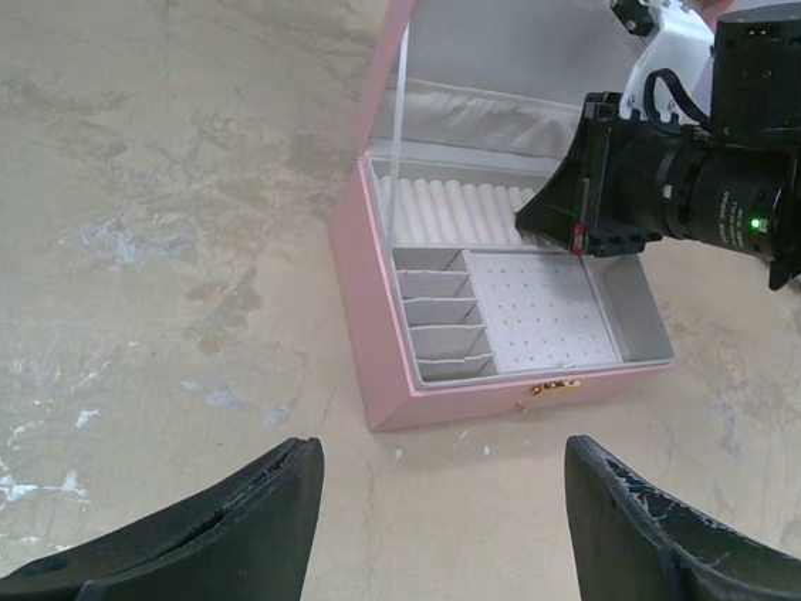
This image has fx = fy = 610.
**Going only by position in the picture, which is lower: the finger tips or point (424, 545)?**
Point (424, 545).

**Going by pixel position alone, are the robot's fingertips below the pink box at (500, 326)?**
Yes.

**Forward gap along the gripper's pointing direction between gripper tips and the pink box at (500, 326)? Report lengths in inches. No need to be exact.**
Approximately 8 in.

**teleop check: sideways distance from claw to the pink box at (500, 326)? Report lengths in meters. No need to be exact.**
0.03 m to the right.

